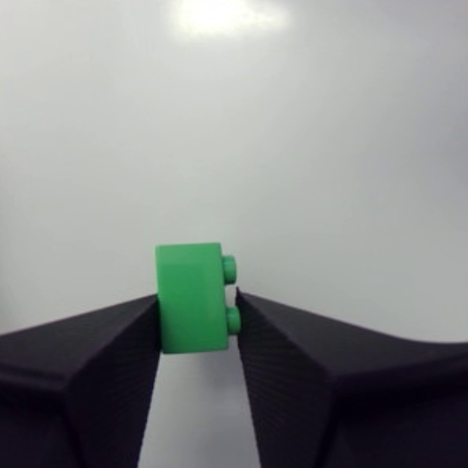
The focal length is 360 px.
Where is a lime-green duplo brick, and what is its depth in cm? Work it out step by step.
Position in the image: (199, 321)
Edges: (193, 244), (202, 351)
Apparent size = √((202 - 193)² + (351 - 244)²) = 107 px
True size ≈ 3.3 cm
Depth = focal length · true size / apparent size = 360 · 3.3 / 107 = 11.1 cm
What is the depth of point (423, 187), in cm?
14.6
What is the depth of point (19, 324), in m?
0.181
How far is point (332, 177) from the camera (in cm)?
15.4
